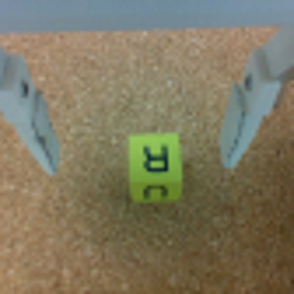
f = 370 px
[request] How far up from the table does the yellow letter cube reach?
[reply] around 1.7 in
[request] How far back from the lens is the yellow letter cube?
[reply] around 9.3 in
